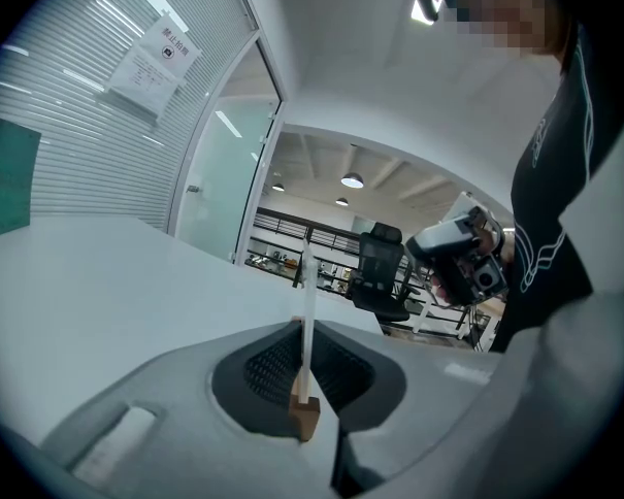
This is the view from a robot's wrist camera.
Compare the point at x=396, y=283 with the point at x=168, y=197: which one is closer to the camera? Answer in JSON. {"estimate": "point at x=168, y=197"}
distance camera the point at x=210, y=209
Report lengths in metres. Roughly is fine. Answer in JSON. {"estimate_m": 1.7}
If I'm looking through this camera, how far away is the point at x=413, y=223? Report lengths in metres. Roughly is fine. Answer in JSON. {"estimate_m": 6.2}
Is the point at x=285, y=142 less than 10 m from the camera? Answer in JSON. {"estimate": true}
I want to know how far the point at x=286, y=275 is from the camera. Report lengths in metres. Roughly is fine. Answer in JSON. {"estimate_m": 2.1}
What's the camera's distance to the point at x=195, y=296? Report lengths in metres. Roughly is fine. Answer in JSON. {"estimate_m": 0.2}
